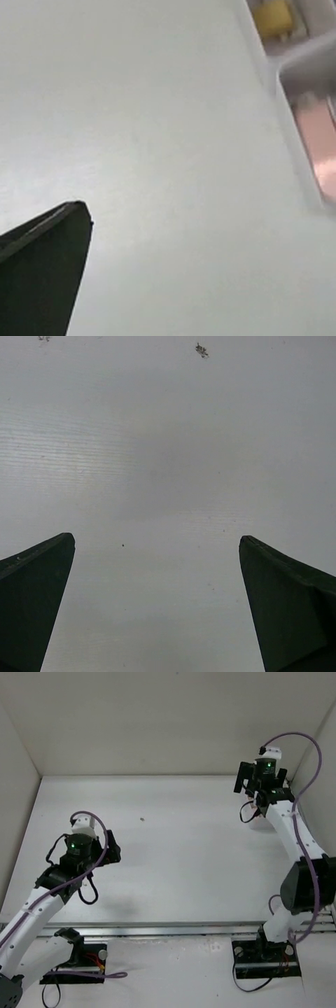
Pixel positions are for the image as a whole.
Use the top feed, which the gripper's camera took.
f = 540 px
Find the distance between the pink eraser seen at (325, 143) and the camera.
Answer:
0.315 metres
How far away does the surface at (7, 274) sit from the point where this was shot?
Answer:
0.109 metres
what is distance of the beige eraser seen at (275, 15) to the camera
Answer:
0.371 metres
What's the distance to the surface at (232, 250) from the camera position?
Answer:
0.378 metres
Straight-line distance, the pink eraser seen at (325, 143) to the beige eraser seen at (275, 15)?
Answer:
0.111 metres
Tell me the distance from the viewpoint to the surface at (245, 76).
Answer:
0.398 metres
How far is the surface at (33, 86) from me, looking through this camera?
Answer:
0.422 metres
